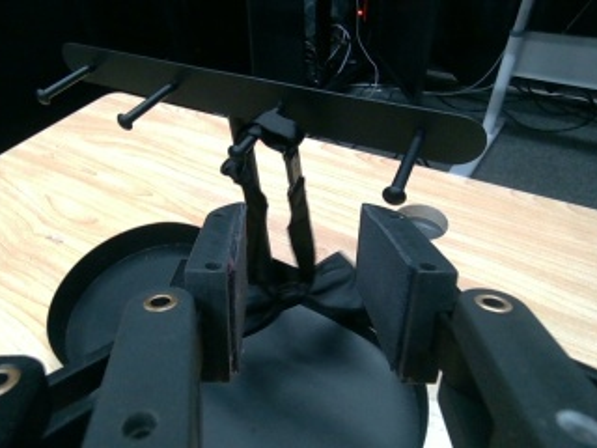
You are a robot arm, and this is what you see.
depth from camera for the stand at <277, 92>
(in cm)
=> 19.0cm.
depth from camera for the point at <290, 387>
(in cm)
=> 27.8cm.
depth from camera for the point at <569, 297>
(in cm)
=> 32.3cm.
depth from camera for the black oval tray at <109, 280>
(in cm)
=> 35.8cm.
depth from camera for the point at <355, 21>
(in cm)
=> 173.9cm.
depth from camera for the point at <594, 83>
(in cm)
=> 133.9cm.
